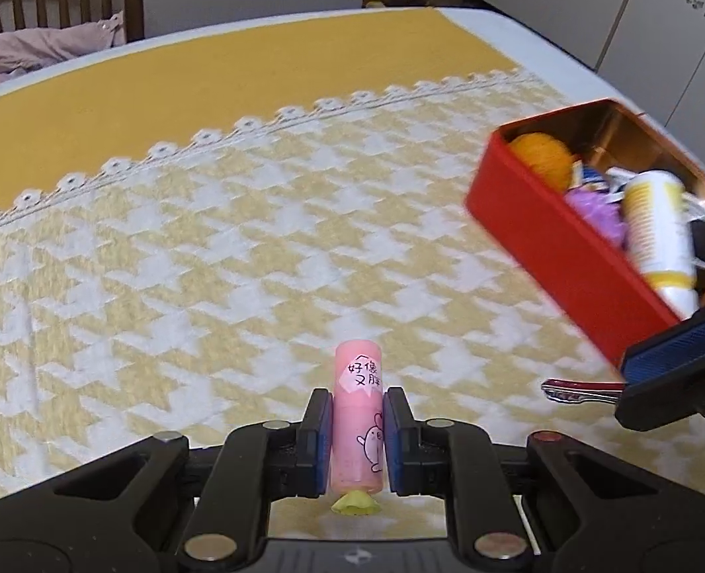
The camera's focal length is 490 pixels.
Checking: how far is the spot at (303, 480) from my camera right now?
~11.0 centimeters
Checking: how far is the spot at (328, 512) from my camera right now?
~20.8 centimeters
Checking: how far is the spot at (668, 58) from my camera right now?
~158.0 centimeters
